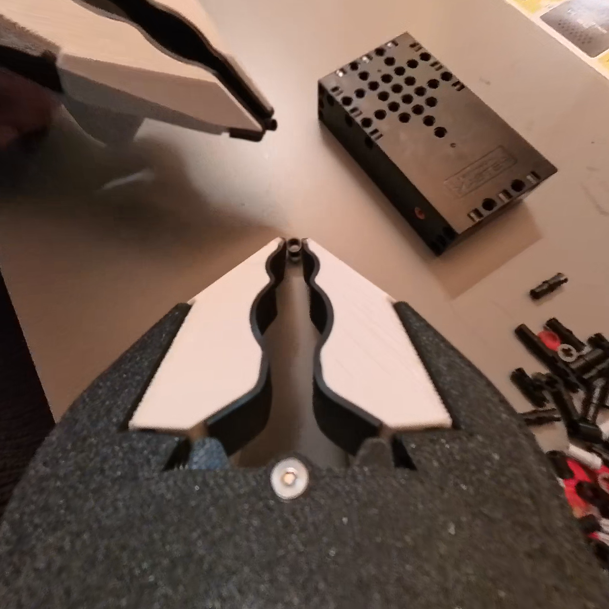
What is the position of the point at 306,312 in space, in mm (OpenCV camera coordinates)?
(1, 2, 154)

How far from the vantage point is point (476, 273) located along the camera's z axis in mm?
154

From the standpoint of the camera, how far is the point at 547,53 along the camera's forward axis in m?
0.179

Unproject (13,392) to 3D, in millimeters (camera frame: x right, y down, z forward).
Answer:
(-132, 39, 150)

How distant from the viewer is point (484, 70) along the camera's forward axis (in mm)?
179

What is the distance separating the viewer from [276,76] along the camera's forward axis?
184mm

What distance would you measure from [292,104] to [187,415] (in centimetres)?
18.0

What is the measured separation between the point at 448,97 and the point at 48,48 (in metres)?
0.157

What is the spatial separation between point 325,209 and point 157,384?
12.1 cm

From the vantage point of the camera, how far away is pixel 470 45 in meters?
0.183

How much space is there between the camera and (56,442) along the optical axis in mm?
63

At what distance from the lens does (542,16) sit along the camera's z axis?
18.5 centimetres

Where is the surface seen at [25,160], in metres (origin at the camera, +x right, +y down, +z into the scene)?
(-0.161, -0.084, 0.177)

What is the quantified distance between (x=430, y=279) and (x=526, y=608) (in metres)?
0.126

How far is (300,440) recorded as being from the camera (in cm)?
14.2

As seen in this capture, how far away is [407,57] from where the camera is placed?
15.3 cm
